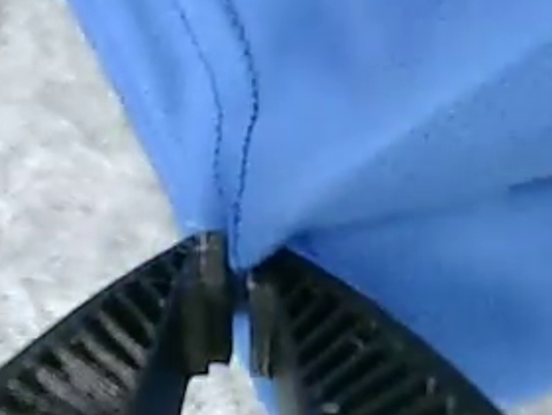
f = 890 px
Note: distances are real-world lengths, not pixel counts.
The estimated distance from the spot at (x=505, y=362) to the spot at (x=393, y=219) is 0.03 m.
The spot at (x=42, y=286) lies at roughly 0.16 m from the camera.
The spot at (x=61, y=339) is at a depth of 0.11 m.
In the real scene, the spot at (x=442, y=262) and the spot at (x=42, y=286) are separated by 0.07 m, point to point.
